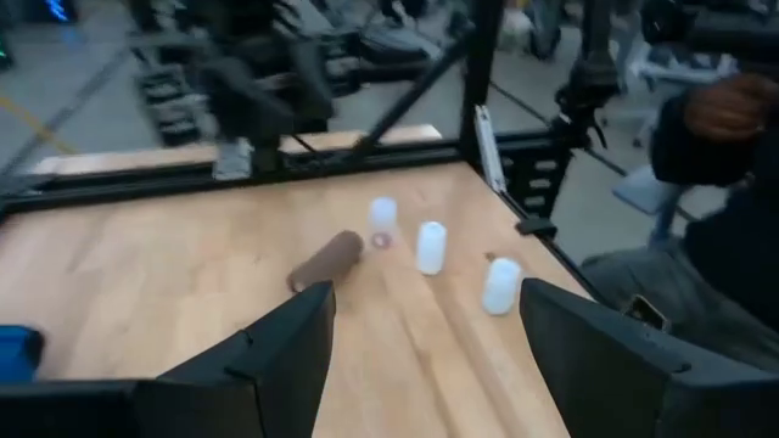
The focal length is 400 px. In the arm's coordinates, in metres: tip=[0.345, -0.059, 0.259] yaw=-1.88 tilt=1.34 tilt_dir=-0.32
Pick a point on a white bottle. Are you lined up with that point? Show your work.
White bottle: pixel (502, 284)
Going straight down, the gripper lands: below the picture
Gap right in the picture ≈ 0.112 m
Gap up in the picture ≈ 0.237 m
Picture right, in the arm's axes = (cos(yaw), sin(yaw)) = (cos(-1.88), sin(-1.88)) = (-0.304, -0.953)
Picture up, in the arm's axes = (-sin(yaw), cos(yaw)) = (0.953, -0.304)
Move = gap right · picture right + gap up · picture up = 0.112 · (-0.304, -0.953) + 0.237 · (0.953, -0.304) = (0.192, -0.179) m
New position = tip + move = (0.345, -0.059) + (0.192, -0.179) = (0.537, -0.238) m
Distance to move = √(0.192² + (-0.179)²) = 0.262 m
Lined up (within 0.02 m)? 0.262 ≥ 0.02, so no
